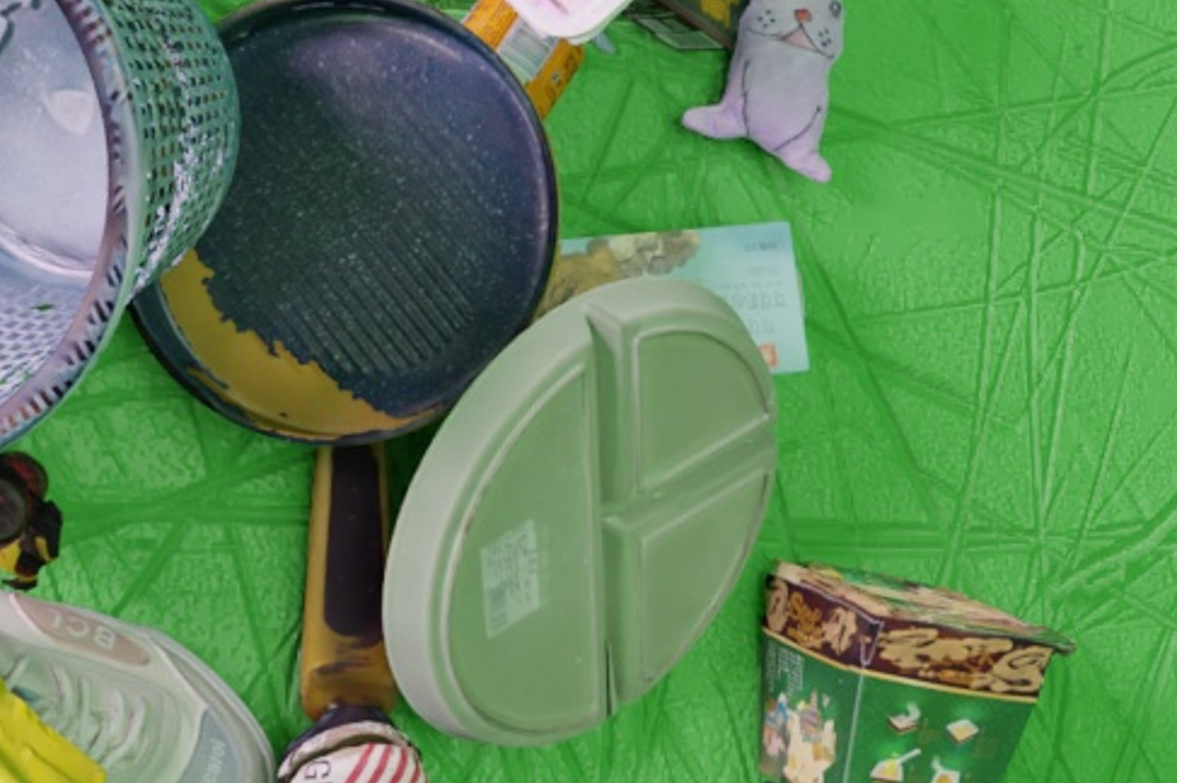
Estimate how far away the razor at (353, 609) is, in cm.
98.0
